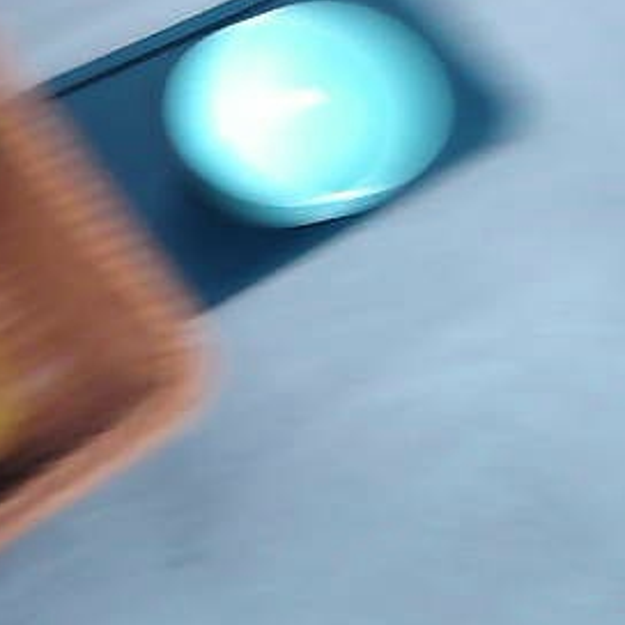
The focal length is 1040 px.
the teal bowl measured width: 119 mm
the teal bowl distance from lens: 572 mm
